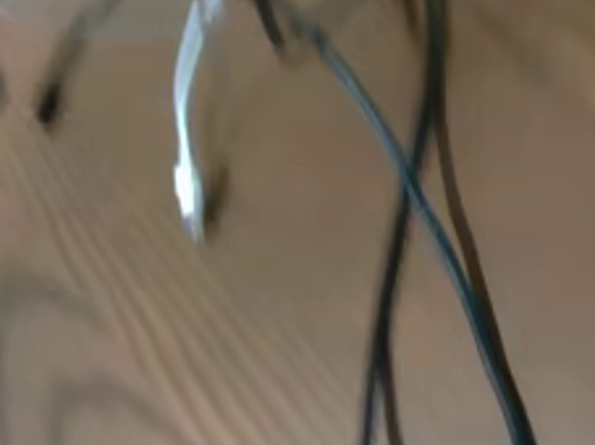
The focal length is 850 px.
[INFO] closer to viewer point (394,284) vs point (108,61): point (394,284)
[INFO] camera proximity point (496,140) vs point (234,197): point (496,140)
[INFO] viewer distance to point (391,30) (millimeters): 353
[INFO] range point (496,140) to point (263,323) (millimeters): 111
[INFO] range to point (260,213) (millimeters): 353
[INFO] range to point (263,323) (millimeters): 326
